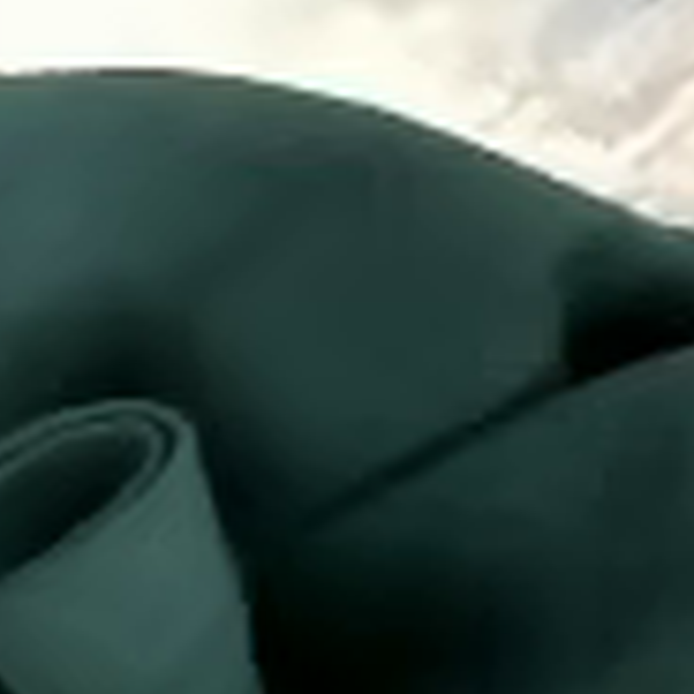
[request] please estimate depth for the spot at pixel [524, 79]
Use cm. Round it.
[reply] Approx. 21 cm.
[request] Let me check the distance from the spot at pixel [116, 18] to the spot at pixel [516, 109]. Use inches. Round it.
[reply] Approx. 2 in.
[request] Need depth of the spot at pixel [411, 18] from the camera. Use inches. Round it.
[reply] Approx. 8 in.
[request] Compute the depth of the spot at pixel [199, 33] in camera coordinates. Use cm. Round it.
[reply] Approx. 19 cm.
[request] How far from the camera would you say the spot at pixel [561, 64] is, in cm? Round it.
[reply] Approx. 21 cm.
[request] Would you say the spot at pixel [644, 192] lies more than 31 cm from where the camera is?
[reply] No.
